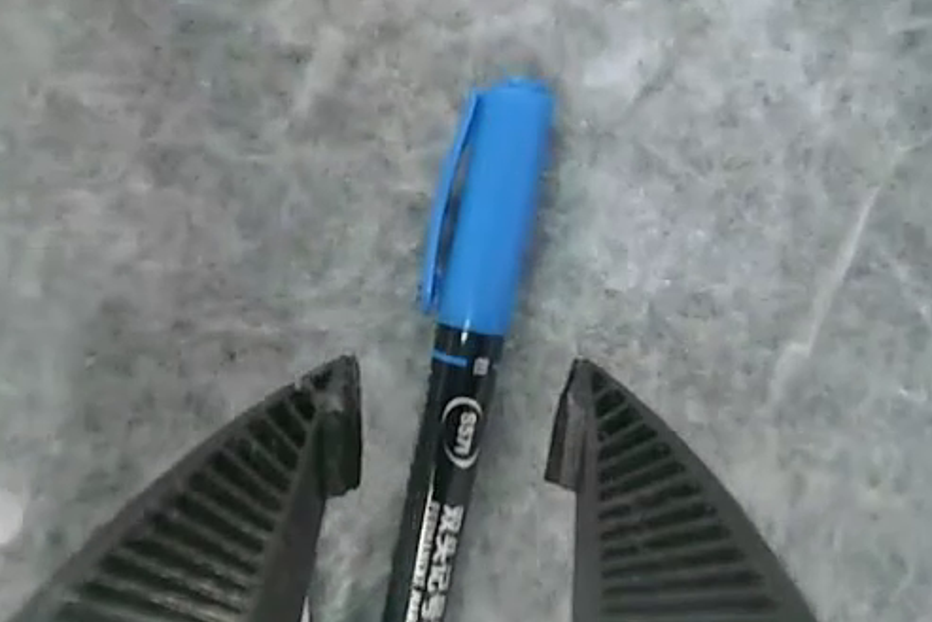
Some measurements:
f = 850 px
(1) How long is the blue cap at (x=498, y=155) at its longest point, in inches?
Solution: It comes to about 1.6 in.
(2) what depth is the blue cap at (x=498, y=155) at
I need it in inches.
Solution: The depth is 5.3 in.
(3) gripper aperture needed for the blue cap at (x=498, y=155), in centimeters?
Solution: Around 1.7 cm across.
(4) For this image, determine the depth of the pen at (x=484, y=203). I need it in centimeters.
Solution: 13.4 cm.
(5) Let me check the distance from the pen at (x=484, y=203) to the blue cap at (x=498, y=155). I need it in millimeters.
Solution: They're about 8 mm apart.
